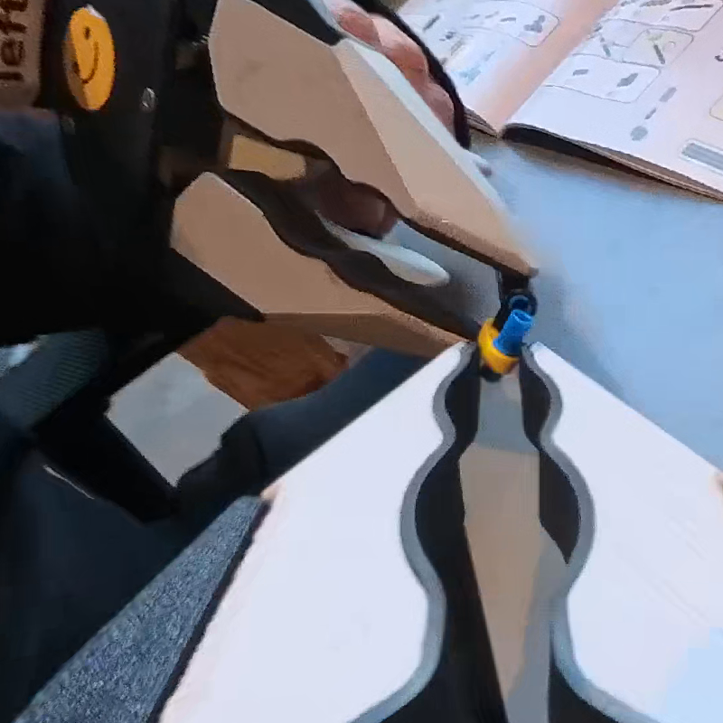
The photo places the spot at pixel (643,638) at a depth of 6.9 cm.
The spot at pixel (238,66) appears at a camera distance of 18.7 cm.
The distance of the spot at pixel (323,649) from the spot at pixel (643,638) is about 3.3 cm.
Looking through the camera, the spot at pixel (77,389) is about 49.3 cm away.
